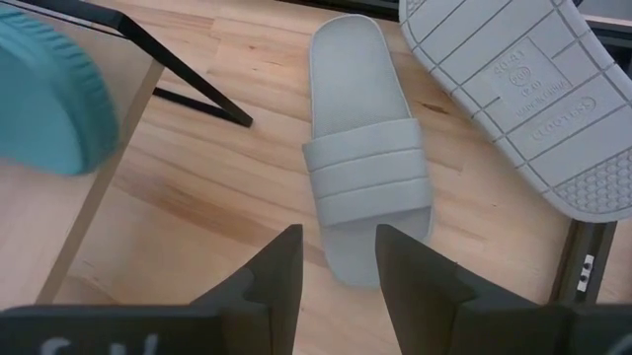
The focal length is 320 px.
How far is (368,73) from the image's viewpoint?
0.30 metres

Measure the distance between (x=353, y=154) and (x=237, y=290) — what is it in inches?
7.94

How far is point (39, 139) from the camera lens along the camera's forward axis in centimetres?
19.0

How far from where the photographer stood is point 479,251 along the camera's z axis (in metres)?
0.27

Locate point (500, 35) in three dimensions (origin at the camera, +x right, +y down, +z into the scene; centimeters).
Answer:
(13.9, -10.8, 23.6)

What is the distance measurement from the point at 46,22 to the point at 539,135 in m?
0.38

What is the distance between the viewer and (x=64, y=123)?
7.03 inches

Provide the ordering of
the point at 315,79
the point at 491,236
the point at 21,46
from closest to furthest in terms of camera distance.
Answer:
the point at 21,46, the point at 491,236, the point at 315,79

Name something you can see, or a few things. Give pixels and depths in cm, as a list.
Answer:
- strap-up grey slide [367,148]: 25.1 cm

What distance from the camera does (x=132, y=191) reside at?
371mm

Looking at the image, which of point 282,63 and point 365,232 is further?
point 282,63

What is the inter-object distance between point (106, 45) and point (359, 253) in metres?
0.25

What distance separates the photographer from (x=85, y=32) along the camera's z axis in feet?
0.78

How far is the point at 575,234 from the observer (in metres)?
0.25

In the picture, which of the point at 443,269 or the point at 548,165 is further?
the point at 548,165

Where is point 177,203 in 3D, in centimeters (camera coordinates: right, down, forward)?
(-15.2, 2.7, 35.4)

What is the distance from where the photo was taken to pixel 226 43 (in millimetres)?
384

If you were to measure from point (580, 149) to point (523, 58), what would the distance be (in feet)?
0.25
